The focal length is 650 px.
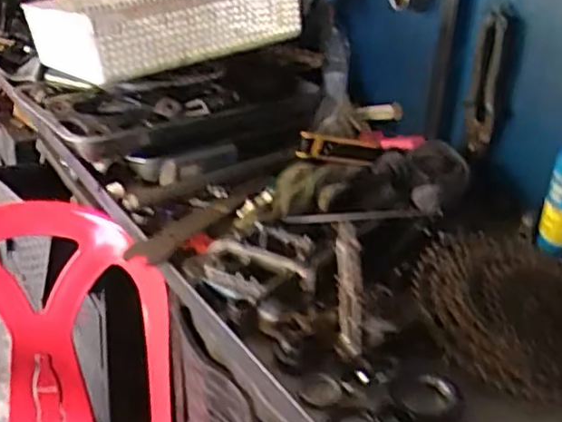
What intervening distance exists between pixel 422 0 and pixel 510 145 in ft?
0.71

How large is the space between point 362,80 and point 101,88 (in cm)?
37.0

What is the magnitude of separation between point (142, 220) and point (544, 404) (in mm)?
458

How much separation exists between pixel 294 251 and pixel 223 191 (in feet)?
0.59

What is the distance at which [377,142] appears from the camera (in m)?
0.91

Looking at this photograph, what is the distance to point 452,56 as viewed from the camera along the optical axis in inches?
32.29

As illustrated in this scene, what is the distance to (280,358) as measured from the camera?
57.1 cm

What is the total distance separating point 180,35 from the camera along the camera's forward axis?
0.79m

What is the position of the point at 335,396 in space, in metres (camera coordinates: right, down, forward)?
(0.045, 0.153, 0.536)

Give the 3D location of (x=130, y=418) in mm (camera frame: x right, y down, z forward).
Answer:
(-278, 382, 1201)

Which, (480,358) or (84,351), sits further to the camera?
(84,351)

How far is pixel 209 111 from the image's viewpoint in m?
0.85

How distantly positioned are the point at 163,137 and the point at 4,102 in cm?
65.5

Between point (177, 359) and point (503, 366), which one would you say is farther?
point (177, 359)

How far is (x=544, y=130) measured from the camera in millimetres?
721

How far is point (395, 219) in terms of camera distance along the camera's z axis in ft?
2.30

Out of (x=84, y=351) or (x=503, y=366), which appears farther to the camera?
(x=84, y=351)

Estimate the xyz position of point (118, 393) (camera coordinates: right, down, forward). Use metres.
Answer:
(-0.300, 0.336, 1.203)

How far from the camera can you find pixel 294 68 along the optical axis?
3.146 ft

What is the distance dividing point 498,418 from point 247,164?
446 millimetres

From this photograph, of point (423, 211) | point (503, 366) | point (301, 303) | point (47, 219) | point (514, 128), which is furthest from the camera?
point (47, 219)

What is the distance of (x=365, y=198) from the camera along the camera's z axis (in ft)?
2.48

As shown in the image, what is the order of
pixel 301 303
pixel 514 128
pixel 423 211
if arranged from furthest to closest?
pixel 514 128 → pixel 423 211 → pixel 301 303
